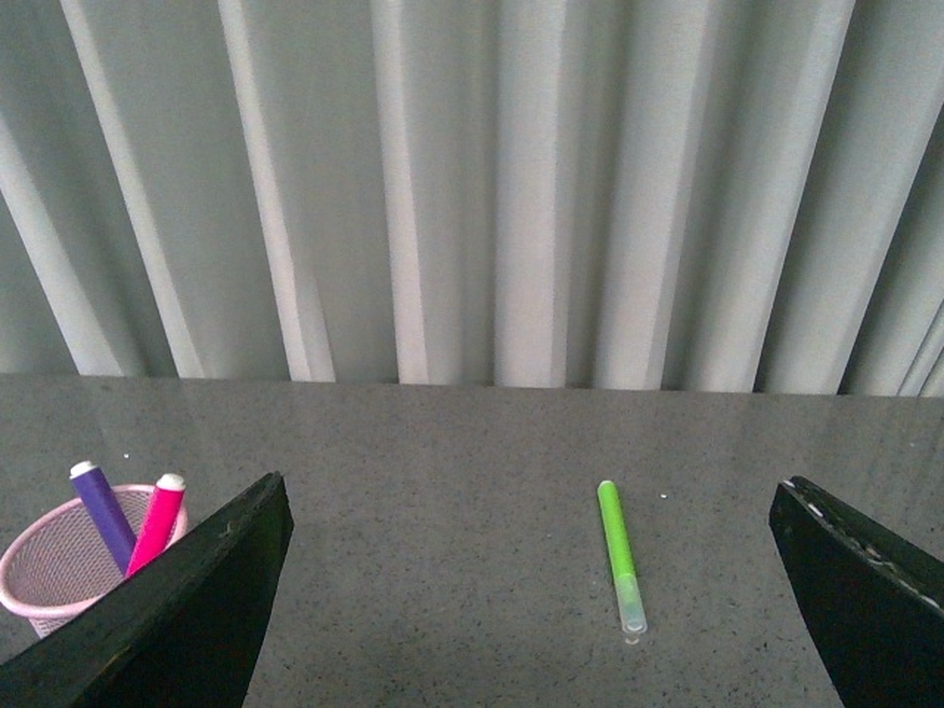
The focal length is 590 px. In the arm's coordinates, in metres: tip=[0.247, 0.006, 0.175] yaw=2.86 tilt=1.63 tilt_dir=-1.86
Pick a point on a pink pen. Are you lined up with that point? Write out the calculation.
Pink pen: pixel (152, 518)
Spot straight below the gripper: below the picture
Gap right in the picture ≈ -0.190 m
Gap up in the picture ≈ 0.168 m
Picture right, in the arm's axes = (cos(yaw), sin(yaw)) = (cos(2.86), sin(2.86)) = (-0.961, 0.278)
Picture up, in the arm's axes = (-sin(yaw), cos(yaw)) = (-0.278, -0.961)
Move = gap right × picture right + gap up × picture up = -0.190 × (-0.961, 0.278) + 0.168 × (-0.278, -0.961) = (0.136, -0.214) m
Goal = tip + move = (0.247, 0.006) + (0.136, -0.214) = (0.383, -0.208) m
Length of the move = √(0.136² + (-0.214)²) = 0.254 m
Lined up (within 0.02 m)? 0.254 ≥ 0.02, so no
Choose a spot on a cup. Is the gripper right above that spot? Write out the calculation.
Cup: pixel (61, 570)
Spot straight below the gripper: below the picture
Gap right in the picture ≈ -0.252 m
Gap up in the picture ≈ 0.166 m
Picture right, in the arm's axes = (cos(yaw), sin(yaw)) = (cos(2.86), sin(2.86)) = (-0.961, 0.278)
Picture up, in the arm's axes = (-sin(yaw), cos(yaw)) = (-0.278, -0.961)
Move = gap right × picture right + gap up × picture up = -0.252 × (-0.961, 0.278) + 0.166 × (-0.278, -0.961) = (0.196, -0.230) m
Goal = tip + move = (0.247, 0.006) + (0.196, -0.230) = (0.443, -0.224) m
Length of the move = √(0.196² + (-0.230)²) = 0.302 m
Lined up (within 0.02 m)? 0.302 ≥ 0.02, so no
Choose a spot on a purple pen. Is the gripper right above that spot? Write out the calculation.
Purple pen: pixel (102, 512)
Spot straight below the gripper: below the picture
Gap right in the picture ≈ -0.228 m
Gap up in the picture ≈ 0.182 m
Picture right, in the arm's axes = (cos(yaw), sin(yaw)) = (cos(2.86), sin(2.86)) = (-0.961, 0.278)
Picture up, in the arm's axes = (-sin(yaw), cos(yaw)) = (-0.278, -0.961)
Move = gap right × picture right + gap up × picture up = -0.228 × (-0.961, 0.278) + 0.182 × (-0.278, -0.961) = (0.169, -0.238) m
Goal = tip + move = (0.247, 0.006) + (0.169, -0.238) = (0.416, -0.232) m
Length of the move = √(0.169² + (-0.238)²) = 0.292 m
Lined up (within 0.02 m)? 0.292 ≥ 0.02, so no
